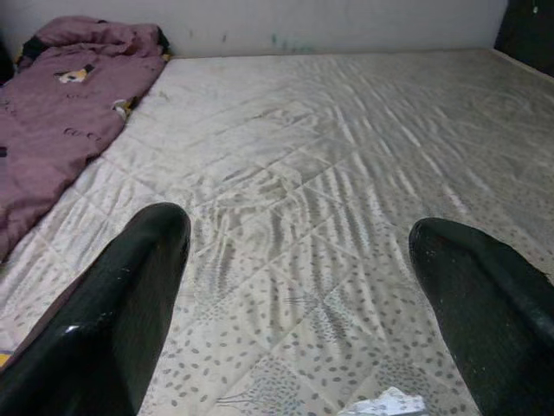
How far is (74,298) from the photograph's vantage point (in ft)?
0.199

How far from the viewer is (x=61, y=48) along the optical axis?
3.962ft

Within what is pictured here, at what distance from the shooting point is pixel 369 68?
1195 mm

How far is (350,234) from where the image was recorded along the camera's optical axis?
1.840ft

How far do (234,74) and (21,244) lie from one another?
82.5 centimetres

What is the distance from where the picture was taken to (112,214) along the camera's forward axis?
61.9 centimetres

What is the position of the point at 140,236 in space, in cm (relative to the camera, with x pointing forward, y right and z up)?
(7.8, -3.1, -0.6)

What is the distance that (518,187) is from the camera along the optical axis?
657mm

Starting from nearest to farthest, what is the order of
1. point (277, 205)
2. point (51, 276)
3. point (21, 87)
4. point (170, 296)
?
point (170, 296)
point (51, 276)
point (277, 205)
point (21, 87)

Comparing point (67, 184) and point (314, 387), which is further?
point (67, 184)

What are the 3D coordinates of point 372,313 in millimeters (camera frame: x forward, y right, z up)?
(447, 120, -132)

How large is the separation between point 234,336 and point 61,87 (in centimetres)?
96.5

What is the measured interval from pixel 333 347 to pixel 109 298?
39.2 cm

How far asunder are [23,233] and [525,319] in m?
0.692

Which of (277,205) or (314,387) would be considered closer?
(314,387)

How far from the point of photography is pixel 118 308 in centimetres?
6.1

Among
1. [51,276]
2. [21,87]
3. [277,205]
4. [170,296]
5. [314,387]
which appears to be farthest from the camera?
[21,87]

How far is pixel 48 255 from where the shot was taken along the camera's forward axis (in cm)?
54.6

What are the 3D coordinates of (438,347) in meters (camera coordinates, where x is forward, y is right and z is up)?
(0.409, 0.187, -0.161)

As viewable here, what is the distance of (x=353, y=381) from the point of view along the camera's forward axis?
1.252ft

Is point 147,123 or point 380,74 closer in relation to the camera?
point 147,123

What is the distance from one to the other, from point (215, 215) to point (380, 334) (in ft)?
1.070

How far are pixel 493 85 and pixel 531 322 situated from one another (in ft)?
4.049
